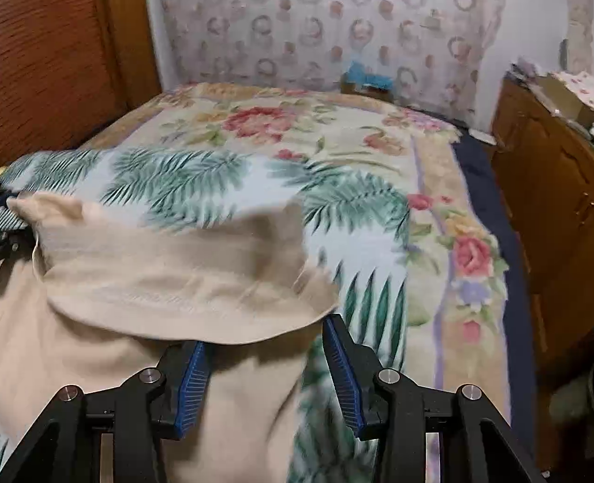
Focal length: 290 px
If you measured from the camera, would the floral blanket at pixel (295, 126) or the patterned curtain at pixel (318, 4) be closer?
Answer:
The floral blanket is nearer.
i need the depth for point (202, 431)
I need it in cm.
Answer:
Roughly 8.3 cm.
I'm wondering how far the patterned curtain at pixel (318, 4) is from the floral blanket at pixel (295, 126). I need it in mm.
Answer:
approx 1170 mm
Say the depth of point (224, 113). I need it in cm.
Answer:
99.0 cm.
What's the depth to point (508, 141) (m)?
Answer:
I'd say 1.357 m.
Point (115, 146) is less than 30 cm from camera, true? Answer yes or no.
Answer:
no
